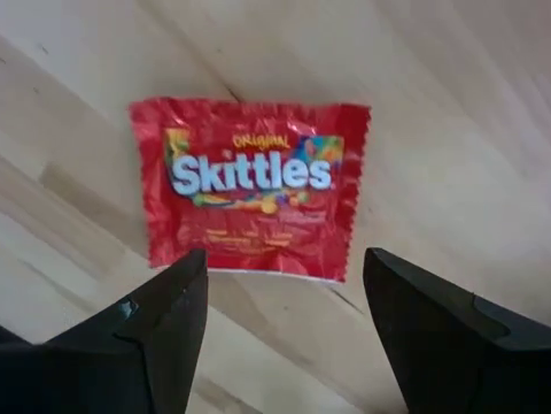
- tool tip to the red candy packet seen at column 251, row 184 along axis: 1.2 inches
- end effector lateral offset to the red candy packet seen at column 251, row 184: left: 0.5 inches
